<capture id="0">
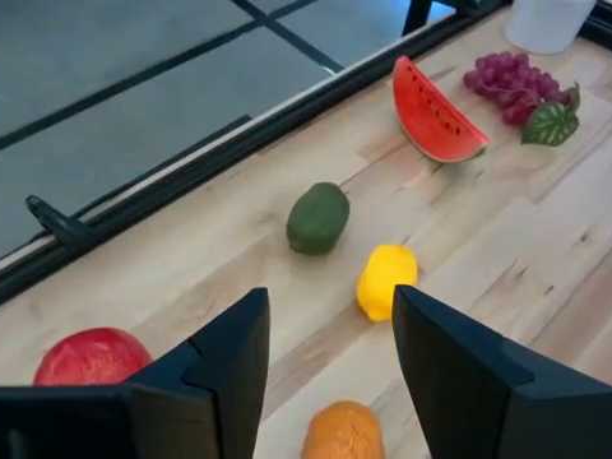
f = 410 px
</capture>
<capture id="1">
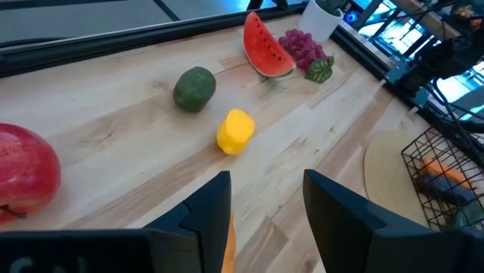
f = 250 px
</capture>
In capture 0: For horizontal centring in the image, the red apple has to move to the right.
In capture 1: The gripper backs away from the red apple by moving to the right.
